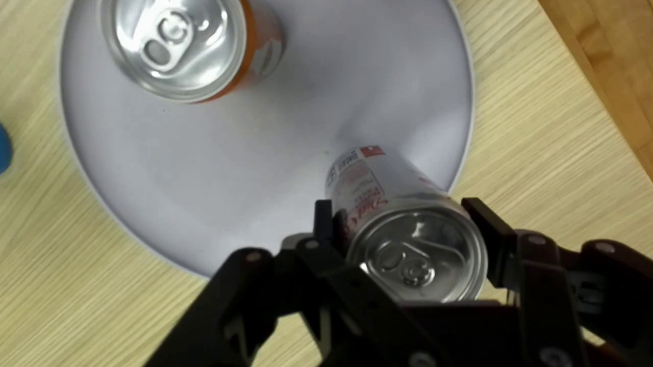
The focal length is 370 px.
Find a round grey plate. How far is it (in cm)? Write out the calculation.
Pixel: (205, 171)
Opposite edges: (70, 138), (469, 138)
Size in pixels = 469 − 70 = 399 px
Real size ≈ 26.6 cm
Distance from the camera = focal length × real size ÷ size in pixels = 370 × 26.6 ÷ 399 = 24.7 cm
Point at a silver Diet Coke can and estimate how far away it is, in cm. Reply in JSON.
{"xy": [416, 245], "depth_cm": 13.7}
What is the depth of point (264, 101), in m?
0.25
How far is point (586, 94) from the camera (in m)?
0.25
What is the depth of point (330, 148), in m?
0.26
